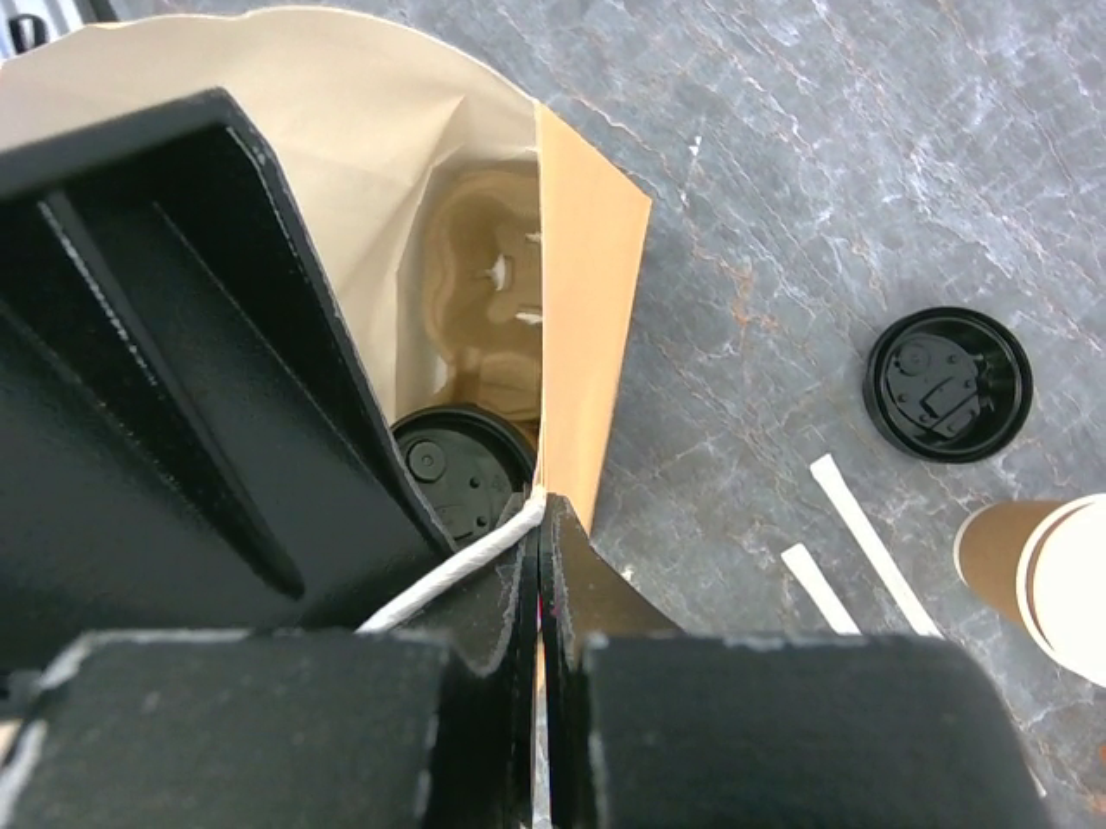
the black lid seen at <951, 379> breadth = 3.6 in.
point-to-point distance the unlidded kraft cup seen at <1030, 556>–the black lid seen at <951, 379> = 4.7 in.
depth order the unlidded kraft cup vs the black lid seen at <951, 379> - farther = The black lid.
